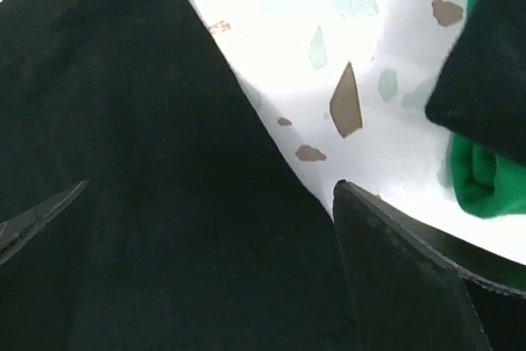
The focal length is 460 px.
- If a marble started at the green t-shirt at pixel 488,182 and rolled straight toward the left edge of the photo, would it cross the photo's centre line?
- Yes
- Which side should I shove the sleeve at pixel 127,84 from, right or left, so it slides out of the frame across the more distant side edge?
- Left
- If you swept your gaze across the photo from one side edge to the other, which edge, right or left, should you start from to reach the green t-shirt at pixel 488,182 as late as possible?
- Left
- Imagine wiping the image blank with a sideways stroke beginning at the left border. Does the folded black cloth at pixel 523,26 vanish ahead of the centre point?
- No
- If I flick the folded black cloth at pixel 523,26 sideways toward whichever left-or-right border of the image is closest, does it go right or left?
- Right
